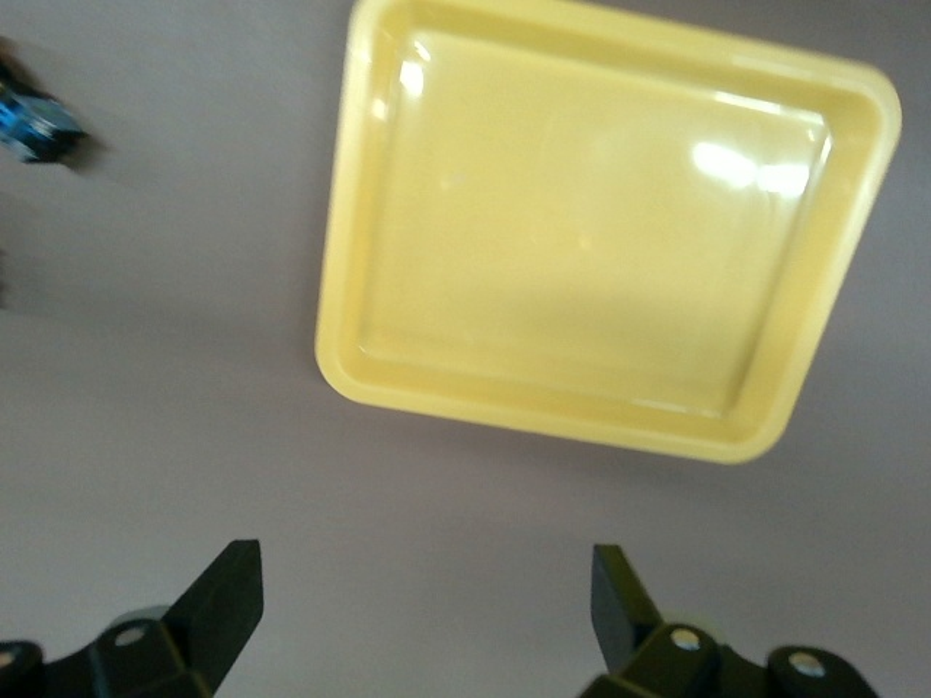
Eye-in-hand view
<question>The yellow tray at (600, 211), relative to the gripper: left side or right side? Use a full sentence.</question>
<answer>In the photo, the yellow tray at (600, 211) is found to the right of the gripper.</answer>
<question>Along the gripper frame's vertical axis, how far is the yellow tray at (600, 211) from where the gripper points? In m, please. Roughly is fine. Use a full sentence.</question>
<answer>Relative to where the jaws point in the wrist view, the yellow tray at (600, 211) is 0.13m up.</answer>
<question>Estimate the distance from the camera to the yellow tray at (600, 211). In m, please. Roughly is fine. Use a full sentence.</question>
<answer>From where the picture was taken, the yellow tray at (600, 211) is about 0.38m away.</answer>
